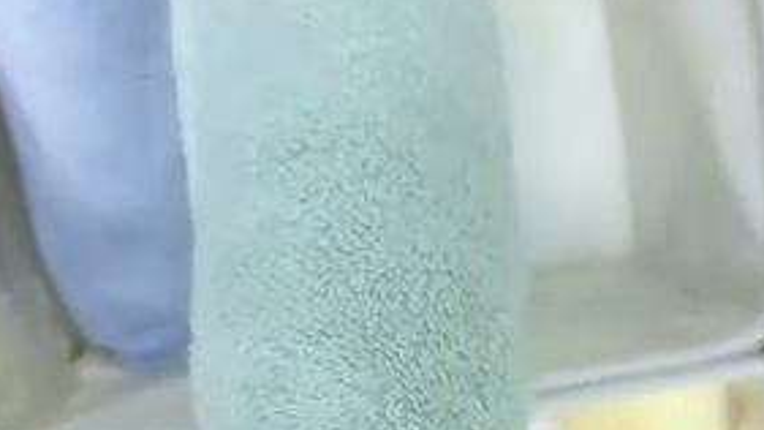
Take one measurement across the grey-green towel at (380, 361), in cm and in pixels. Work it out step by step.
Physical size ~ 4.7 cm
Edges: (191, 373), (522, 353)
Size in the image = sqrt((522 - 191)**2 + (373 - 353)**2) = 332 px
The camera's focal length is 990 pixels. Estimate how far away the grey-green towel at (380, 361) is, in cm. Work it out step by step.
Distance = focal length * physical size / size in the image = 990 * 4.7 / 332 = 14.0 cm
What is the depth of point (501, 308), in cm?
14.1
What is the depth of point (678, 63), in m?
0.35
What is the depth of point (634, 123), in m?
0.41
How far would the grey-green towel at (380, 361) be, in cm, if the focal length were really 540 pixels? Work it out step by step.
Distance = focal length * physical size / size in the image = 540 * 4.7 / 332 = 7.6 cm
